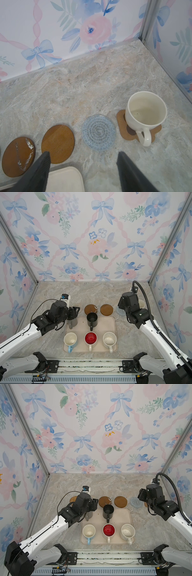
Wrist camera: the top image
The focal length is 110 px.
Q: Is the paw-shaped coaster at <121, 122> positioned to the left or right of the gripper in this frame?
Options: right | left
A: right
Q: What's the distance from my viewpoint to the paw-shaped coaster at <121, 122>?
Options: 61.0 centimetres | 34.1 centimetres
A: 34.1 centimetres
